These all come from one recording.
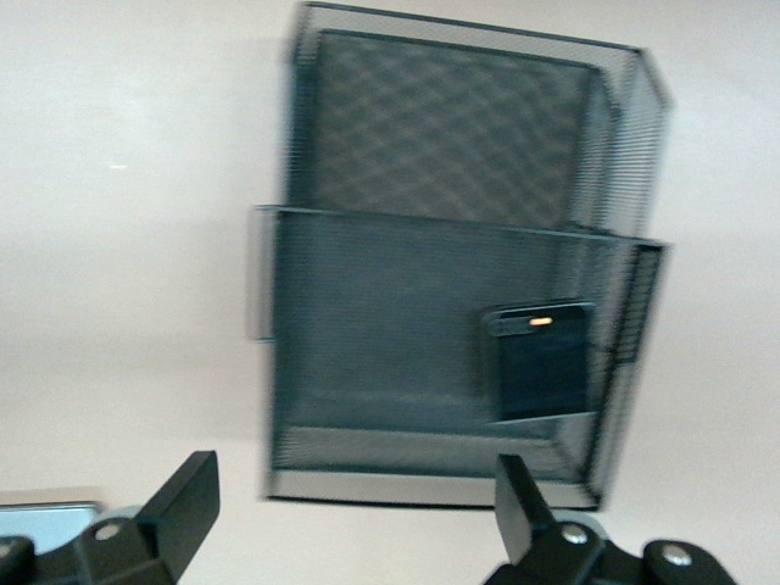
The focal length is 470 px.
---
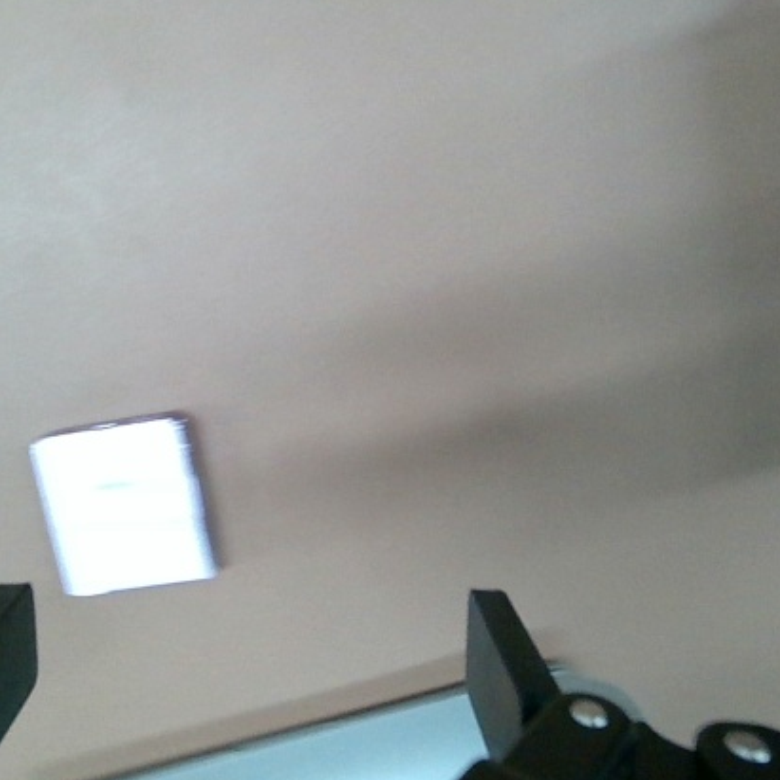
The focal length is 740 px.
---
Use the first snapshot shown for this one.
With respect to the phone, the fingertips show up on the left side of the frame.
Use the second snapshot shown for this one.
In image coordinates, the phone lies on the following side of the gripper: left.
